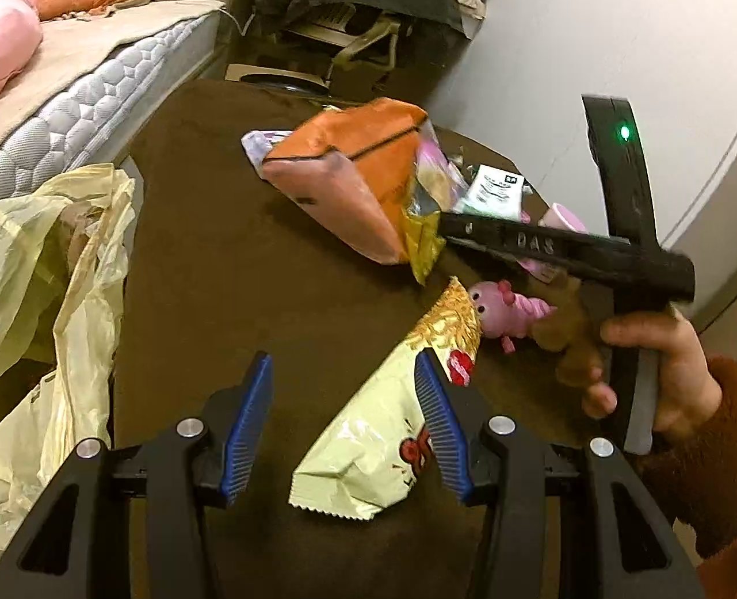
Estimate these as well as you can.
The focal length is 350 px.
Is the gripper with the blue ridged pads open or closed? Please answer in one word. Open
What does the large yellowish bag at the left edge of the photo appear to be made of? It appears to be made of thin plastic.
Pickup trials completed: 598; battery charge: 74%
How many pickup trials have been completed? 598 trials
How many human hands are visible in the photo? One hand
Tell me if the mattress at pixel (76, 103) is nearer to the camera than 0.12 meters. nope
